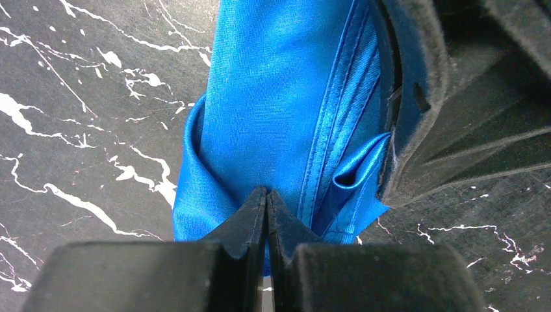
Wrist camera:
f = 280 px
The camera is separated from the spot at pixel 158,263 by 1.2 in.
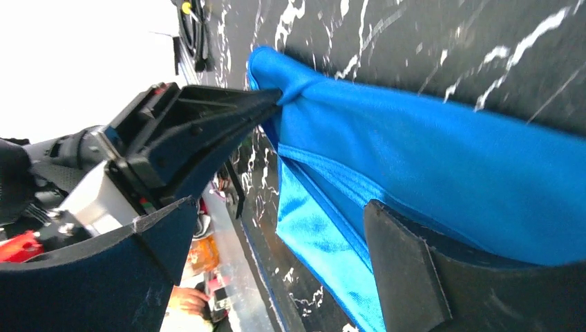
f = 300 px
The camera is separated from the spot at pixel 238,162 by 15.9 in.
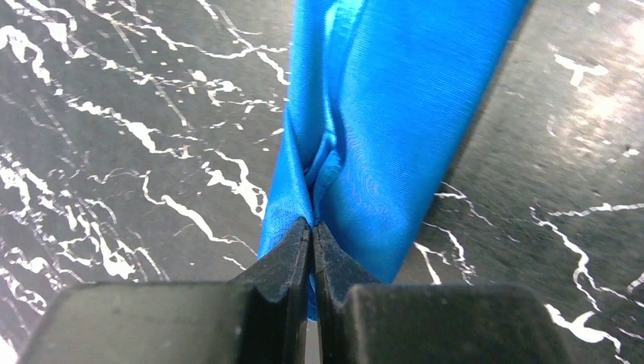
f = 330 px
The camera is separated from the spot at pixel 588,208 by 5.0 in.
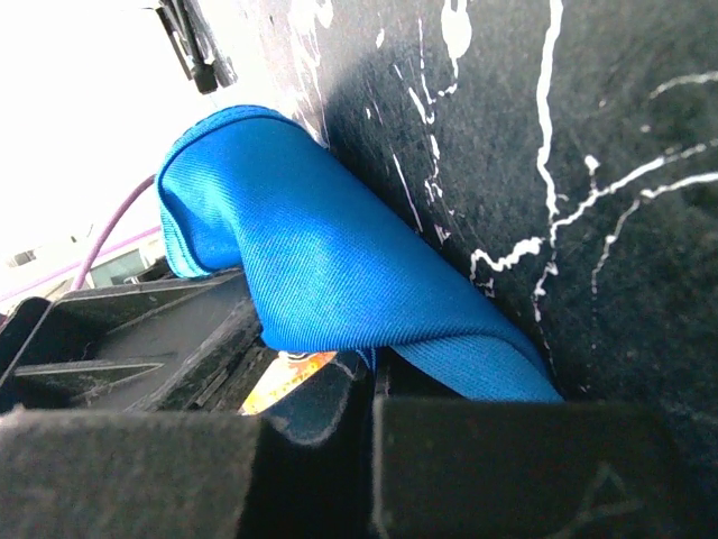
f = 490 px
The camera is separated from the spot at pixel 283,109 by 7.3 in.
